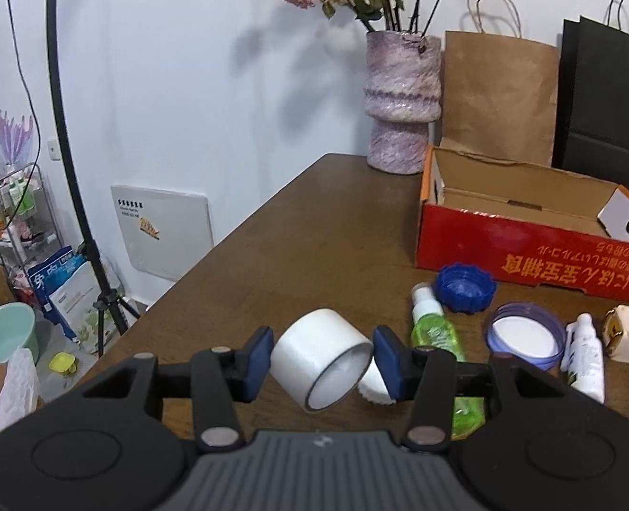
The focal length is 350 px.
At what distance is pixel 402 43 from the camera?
17.75 inches

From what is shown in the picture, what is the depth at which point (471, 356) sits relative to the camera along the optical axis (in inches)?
9.38

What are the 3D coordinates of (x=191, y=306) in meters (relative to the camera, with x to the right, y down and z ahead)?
(-0.109, 0.045, 0.297)

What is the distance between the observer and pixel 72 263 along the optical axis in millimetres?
1145

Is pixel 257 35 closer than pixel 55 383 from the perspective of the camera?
Yes

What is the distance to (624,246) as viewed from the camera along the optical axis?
243mm

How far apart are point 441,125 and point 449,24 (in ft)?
0.647

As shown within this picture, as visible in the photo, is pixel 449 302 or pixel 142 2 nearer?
pixel 449 302

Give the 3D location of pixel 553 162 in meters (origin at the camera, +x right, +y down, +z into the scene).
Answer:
(0.419, -0.162, 0.501)

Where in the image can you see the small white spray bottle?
(586, 357)

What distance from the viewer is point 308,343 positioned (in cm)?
13.7

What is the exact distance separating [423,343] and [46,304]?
1591 millimetres

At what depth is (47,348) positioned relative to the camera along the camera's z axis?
112.9cm

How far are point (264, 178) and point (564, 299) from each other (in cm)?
68.4

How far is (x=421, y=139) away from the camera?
55.4 centimetres

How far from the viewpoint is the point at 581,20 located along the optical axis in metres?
0.332

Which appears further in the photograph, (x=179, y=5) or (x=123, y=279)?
(x=123, y=279)

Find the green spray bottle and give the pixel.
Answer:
(434, 339)

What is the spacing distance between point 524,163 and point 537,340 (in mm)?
316

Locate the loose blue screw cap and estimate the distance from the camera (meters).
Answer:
(465, 289), 0.293 meters
